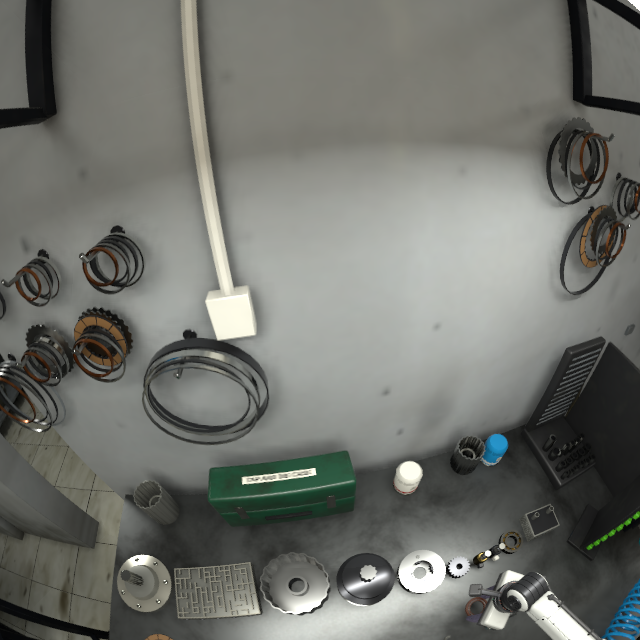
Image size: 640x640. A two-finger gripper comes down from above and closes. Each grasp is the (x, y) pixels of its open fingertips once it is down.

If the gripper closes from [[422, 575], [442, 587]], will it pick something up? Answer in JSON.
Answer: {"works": true}

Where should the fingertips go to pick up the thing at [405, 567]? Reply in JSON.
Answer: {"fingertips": [[403, 555], [417, 570]]}

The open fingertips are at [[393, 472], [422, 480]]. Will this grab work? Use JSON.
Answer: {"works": true}

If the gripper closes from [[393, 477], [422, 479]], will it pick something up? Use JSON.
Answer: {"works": true}

